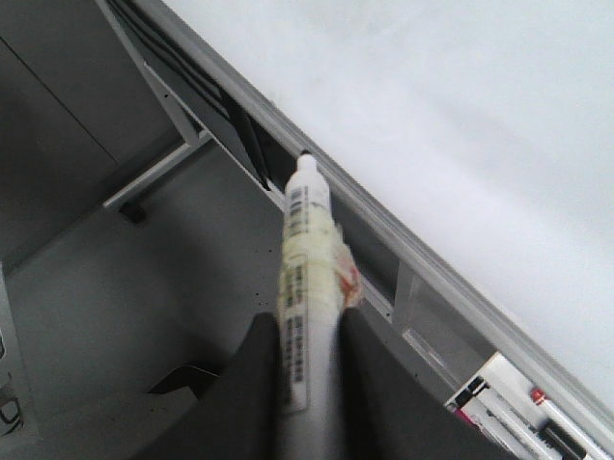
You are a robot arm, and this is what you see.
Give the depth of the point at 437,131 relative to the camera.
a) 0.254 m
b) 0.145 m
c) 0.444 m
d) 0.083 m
a
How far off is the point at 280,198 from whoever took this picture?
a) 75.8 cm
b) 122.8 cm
a
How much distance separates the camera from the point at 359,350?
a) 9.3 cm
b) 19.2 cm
a
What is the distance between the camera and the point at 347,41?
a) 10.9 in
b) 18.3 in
a
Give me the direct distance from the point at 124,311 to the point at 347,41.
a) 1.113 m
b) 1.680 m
a
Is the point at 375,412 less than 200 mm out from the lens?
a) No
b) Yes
b
